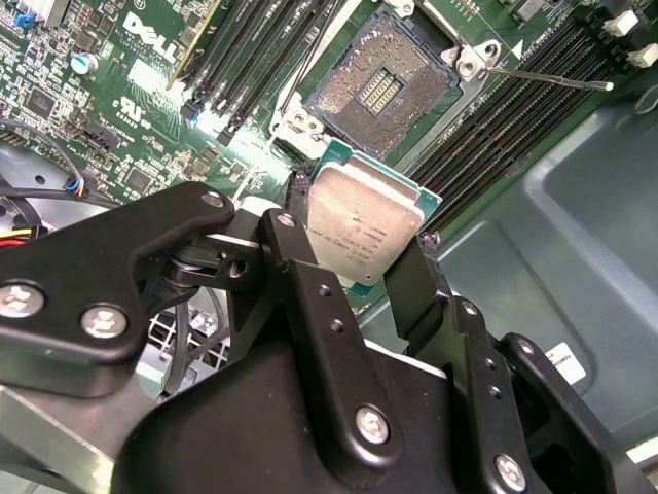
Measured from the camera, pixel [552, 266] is 6.9 in away.
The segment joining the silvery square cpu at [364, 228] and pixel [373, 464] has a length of 3.9 in.
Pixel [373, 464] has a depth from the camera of 2.3 in.
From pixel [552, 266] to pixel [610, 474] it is 4.3 in.
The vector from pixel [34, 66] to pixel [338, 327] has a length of 8.4 in.
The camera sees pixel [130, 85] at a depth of 7.9 in.
